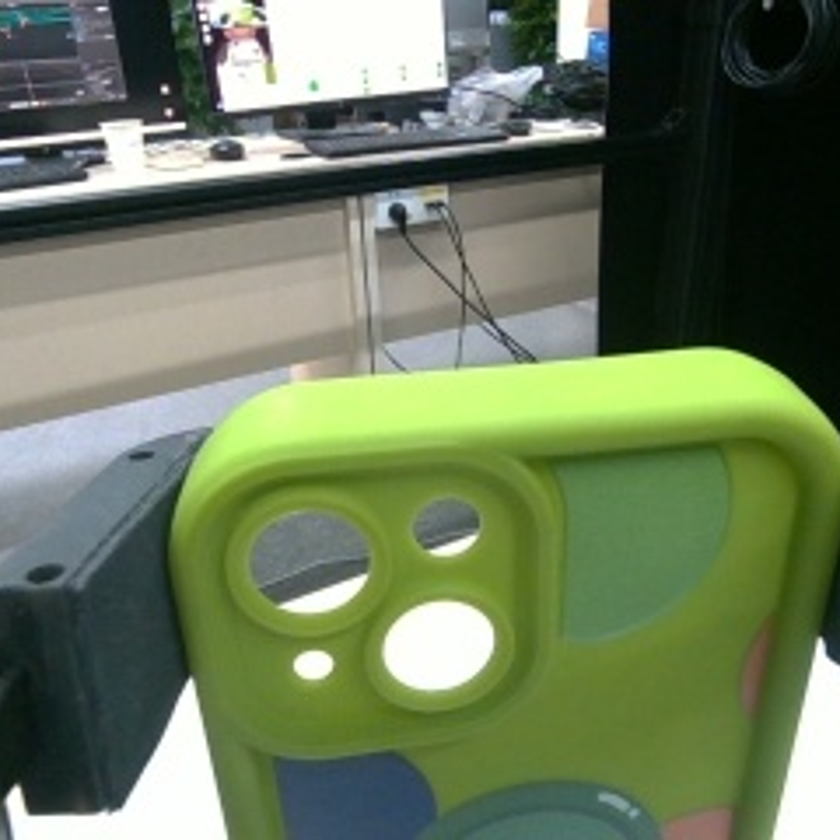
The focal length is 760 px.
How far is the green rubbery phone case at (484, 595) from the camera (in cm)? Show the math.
Real size ≈ 7.6 cm
Opposite edges: (176, 595), (824, 595)
Size in the image = 824 - 176 = 648 px
Distance from the camera = focal length * real size / size in the image = 760 * 7.6 / 648 = 8.9 cm
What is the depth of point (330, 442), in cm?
7.9
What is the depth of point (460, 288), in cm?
173.3
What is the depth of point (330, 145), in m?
1.643
